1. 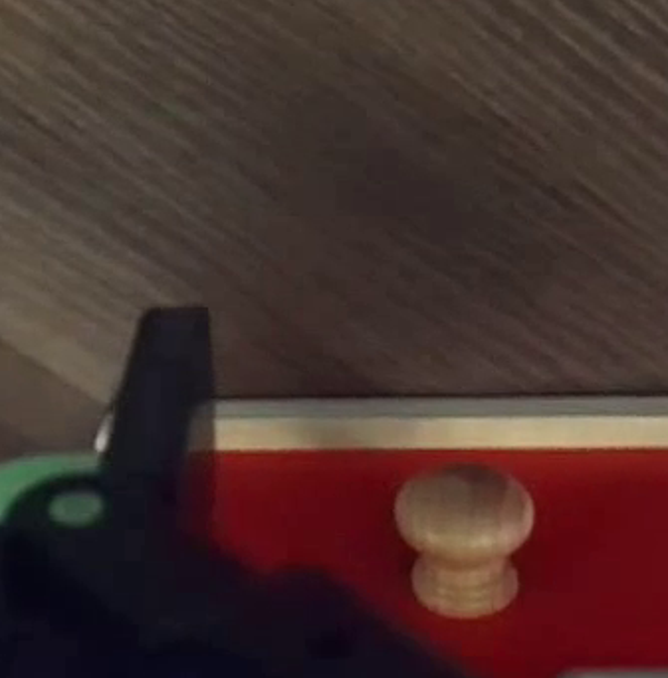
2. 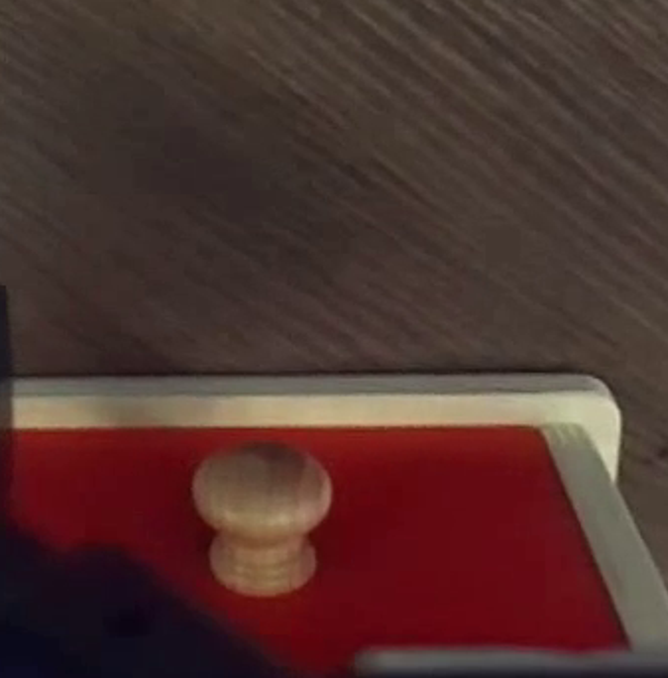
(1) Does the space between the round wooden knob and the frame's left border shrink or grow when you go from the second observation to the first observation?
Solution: Grow
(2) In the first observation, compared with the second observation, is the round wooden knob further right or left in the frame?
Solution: Right
